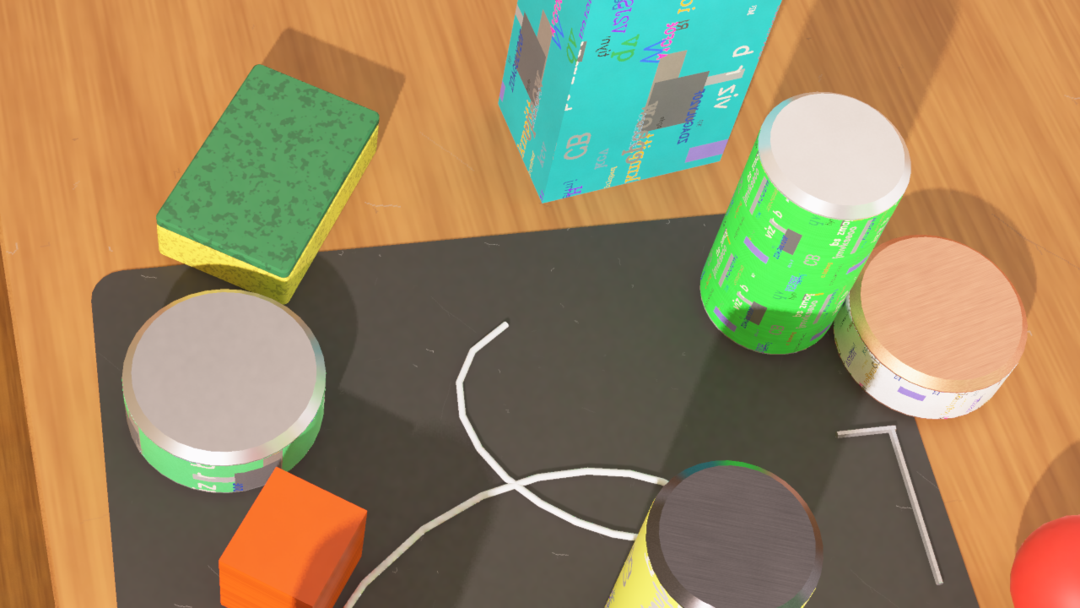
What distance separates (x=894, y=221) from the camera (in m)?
0.865

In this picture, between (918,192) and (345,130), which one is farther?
(918,192)

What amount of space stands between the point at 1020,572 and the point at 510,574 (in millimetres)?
217

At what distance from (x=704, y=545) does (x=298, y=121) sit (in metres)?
0.307

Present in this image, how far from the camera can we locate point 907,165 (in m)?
0.728

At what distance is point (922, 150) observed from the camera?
89.1cm

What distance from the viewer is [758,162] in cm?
72.5

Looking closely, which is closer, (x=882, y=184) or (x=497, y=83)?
(x=882, y=184)

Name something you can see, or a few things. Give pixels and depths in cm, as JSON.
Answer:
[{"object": "block", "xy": [292, 547], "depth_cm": 68.0}]

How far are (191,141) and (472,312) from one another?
16.2 centimetres

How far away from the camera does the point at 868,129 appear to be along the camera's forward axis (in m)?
0.733

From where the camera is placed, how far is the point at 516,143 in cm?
85.4

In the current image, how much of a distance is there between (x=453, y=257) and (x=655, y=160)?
0.112 metres

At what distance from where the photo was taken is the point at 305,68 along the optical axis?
86.3 centimetres

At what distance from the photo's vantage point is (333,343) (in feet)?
2.570

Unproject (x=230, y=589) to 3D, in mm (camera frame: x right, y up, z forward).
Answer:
(-124, -115, 694)

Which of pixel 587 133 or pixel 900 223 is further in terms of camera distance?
pixel 900 223

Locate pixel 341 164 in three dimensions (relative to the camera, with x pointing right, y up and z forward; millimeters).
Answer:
(-92, 65, 799)
